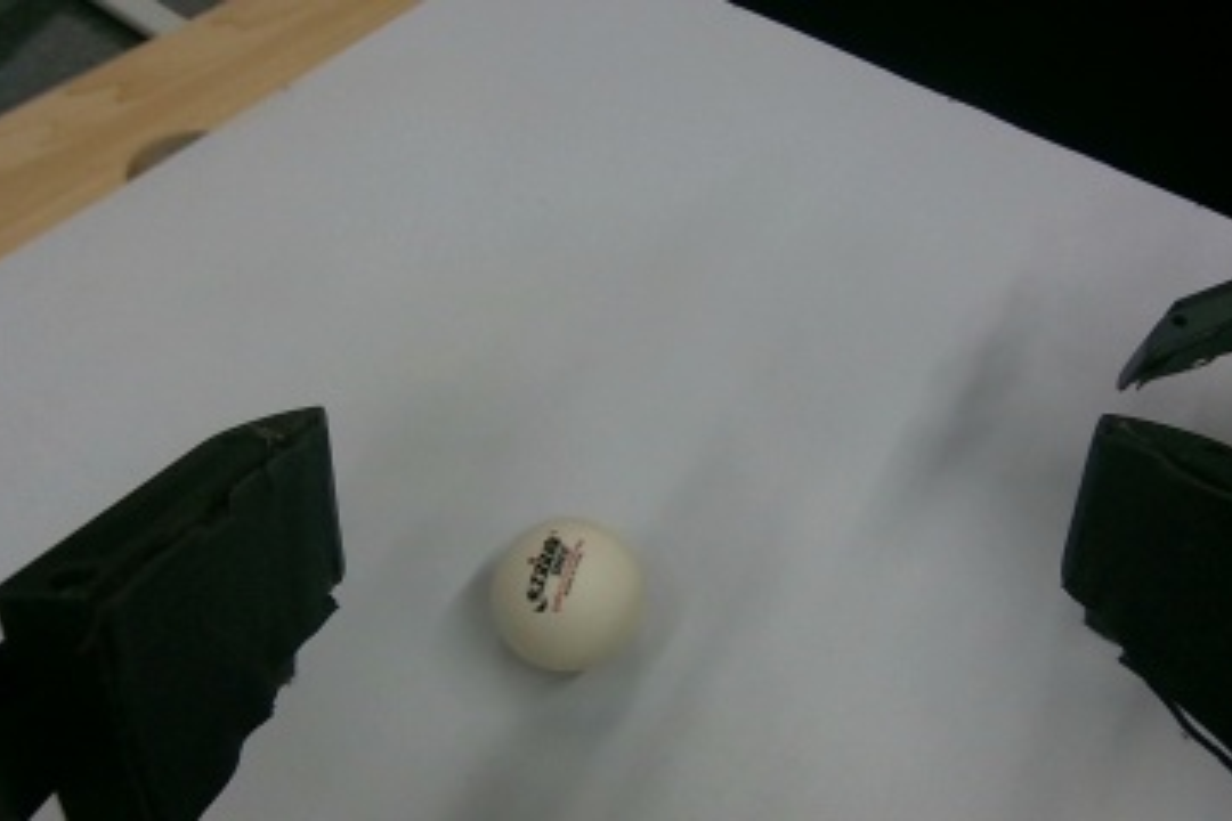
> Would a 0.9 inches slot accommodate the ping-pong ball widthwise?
No
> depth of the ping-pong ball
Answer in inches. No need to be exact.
Depth: 7 inches.
